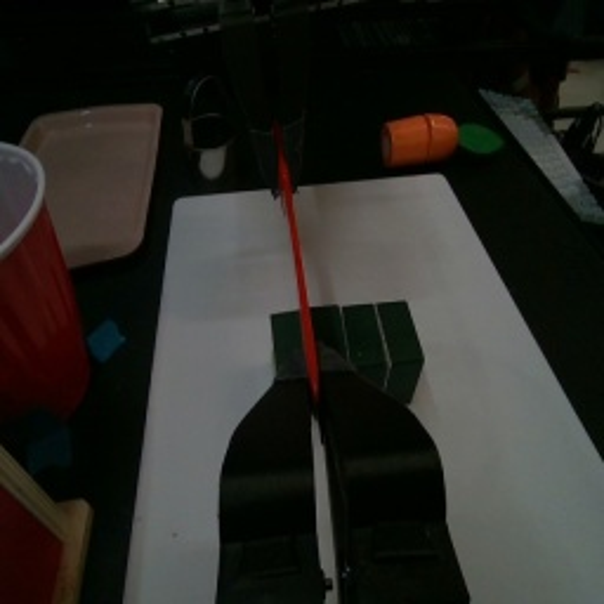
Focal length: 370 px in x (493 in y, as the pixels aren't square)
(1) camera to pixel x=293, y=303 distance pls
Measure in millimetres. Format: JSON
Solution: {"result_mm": 273}
